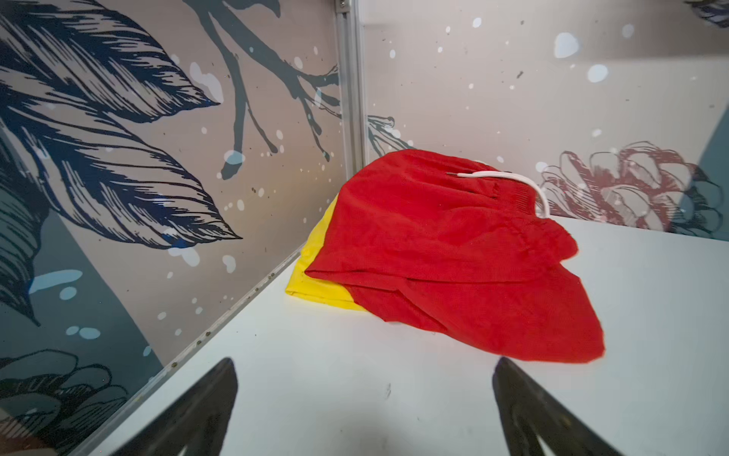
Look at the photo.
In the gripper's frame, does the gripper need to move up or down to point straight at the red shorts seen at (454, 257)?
down
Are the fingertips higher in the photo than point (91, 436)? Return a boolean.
true
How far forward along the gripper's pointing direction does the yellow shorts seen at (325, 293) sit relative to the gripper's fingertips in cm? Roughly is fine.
17 centimetres
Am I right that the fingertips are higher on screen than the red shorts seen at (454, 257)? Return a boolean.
false
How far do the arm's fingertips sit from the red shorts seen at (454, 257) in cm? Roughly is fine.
18 centimetres
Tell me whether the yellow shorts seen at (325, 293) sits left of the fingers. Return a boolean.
true
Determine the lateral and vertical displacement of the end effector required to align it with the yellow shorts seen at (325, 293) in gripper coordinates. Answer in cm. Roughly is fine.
left by 4 centimetres, down by 11 centimetres
